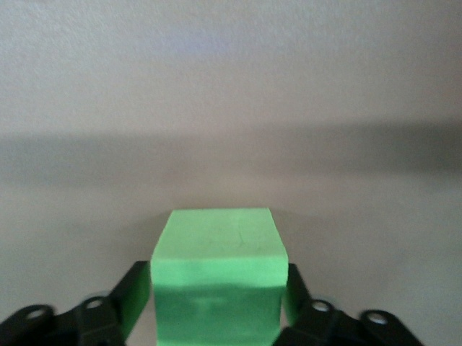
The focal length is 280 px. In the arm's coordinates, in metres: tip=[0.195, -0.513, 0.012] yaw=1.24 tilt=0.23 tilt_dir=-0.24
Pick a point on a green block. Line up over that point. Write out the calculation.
Green block: at (219, 262)
Going straight down, the gripper lands at: (215, 281)
Offset right in the image ≈ 0.005 m
Offset up in the image ≈ 0.039 m
Image right, in the arm's axes = (cos(yaw), sin(yaw)) = (cos(1.24), sin(1.24)) = (0.325, 0.946)
Image up, in the arm's axes = (-sin(yaw), cos(yaw)) = (-0.946, 0.325)
Move = offset right × image right + offset up × image up = 0.005 × (0.325, 0.946) + 0.039 × (-0.946, 0.325) = (-0.035, 0.017) m
New position = tip + move = (0.195, -0.513) + (-0.035, 0.017) = (0.160, -0.496) m
Distance to move = √((-0.035)² + 0.017²) = 0.039 m
Lined up before moving (within 0.02 m)? 0.039 ≥ 0.02, so no
